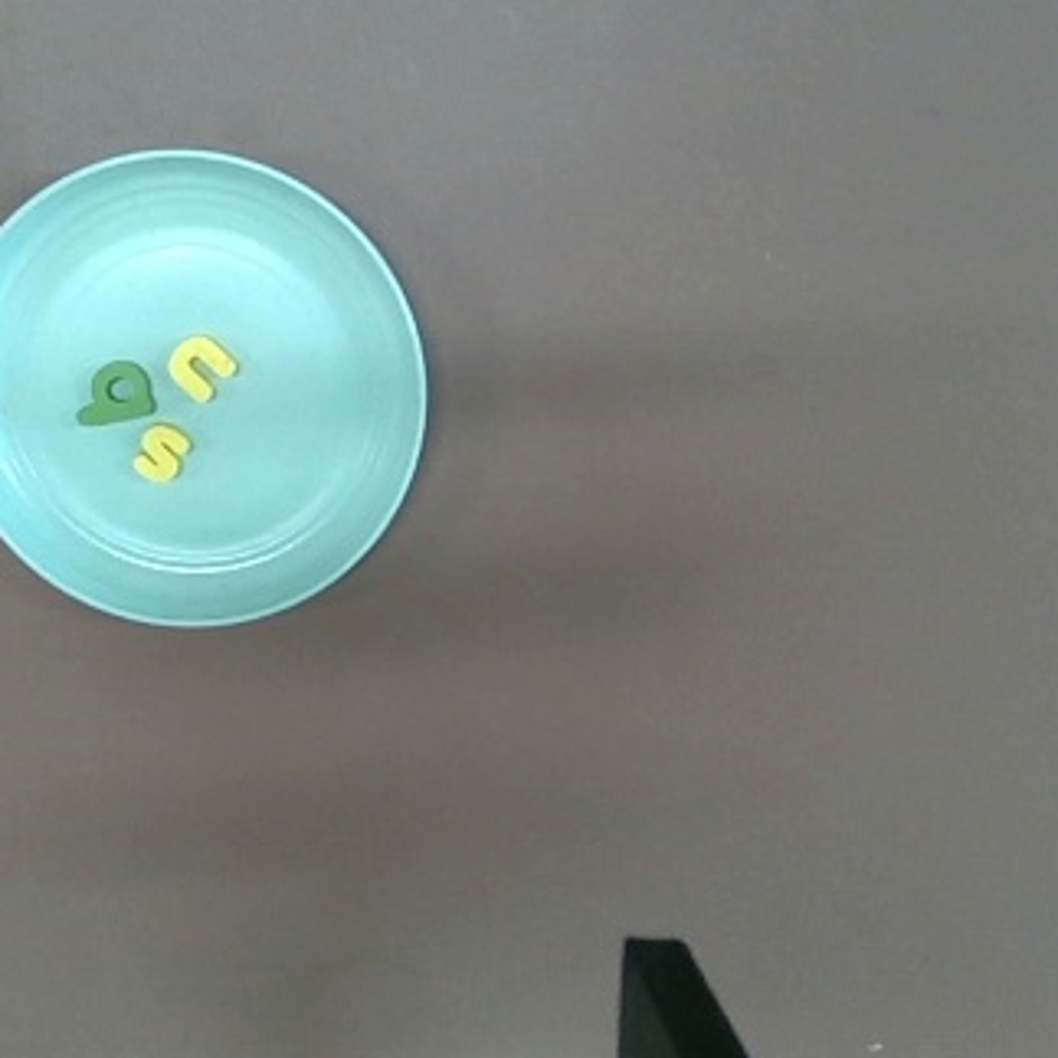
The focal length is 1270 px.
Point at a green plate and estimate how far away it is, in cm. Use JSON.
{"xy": [244, 309], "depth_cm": 52.5}
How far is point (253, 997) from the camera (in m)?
0.610
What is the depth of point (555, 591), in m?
0.559
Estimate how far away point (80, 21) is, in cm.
50.5
